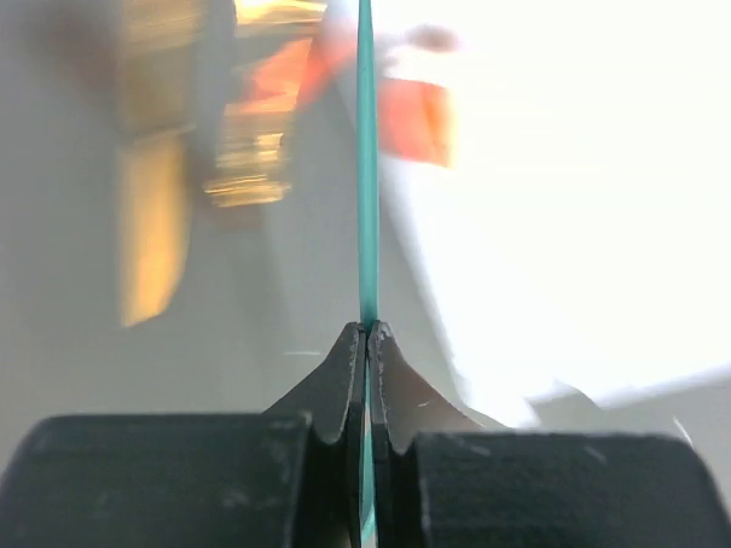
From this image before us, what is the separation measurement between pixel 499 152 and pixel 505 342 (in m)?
0.11

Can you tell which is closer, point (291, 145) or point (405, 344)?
point (291, 145)

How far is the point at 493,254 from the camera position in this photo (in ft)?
0.90

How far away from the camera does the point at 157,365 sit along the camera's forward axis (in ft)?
0.98

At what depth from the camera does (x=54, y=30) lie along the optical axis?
26.2 cm

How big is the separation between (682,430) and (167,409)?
33.1 cm

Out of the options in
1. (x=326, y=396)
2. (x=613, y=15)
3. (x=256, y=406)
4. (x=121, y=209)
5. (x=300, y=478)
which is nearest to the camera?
(x=300, y=478)

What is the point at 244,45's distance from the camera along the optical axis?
260mm

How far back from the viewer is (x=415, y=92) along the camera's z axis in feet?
0.84

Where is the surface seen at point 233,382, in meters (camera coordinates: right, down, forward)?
(-0.084, 0.069, 0.301)

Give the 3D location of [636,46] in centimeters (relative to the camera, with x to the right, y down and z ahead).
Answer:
(14.5, -12.2, 25.0)

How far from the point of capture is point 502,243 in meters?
0.27

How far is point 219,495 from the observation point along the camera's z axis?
3.1 cm

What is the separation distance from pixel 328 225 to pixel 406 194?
0.05 metres

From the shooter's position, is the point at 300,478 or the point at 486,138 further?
the point at 486,138

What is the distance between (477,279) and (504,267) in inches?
0.66

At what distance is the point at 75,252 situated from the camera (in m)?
0.29

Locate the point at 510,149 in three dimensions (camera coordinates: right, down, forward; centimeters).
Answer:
(8.1, -7.0, 26.2)

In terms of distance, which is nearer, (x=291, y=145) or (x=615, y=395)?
(x=291, y=145)

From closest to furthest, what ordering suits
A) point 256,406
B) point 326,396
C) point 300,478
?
1. point 300,478
2. point 326,396
3. point 256,406

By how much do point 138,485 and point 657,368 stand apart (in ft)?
1.07

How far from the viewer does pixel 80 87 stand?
0.878 ft

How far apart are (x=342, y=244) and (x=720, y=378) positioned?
9.77 inches
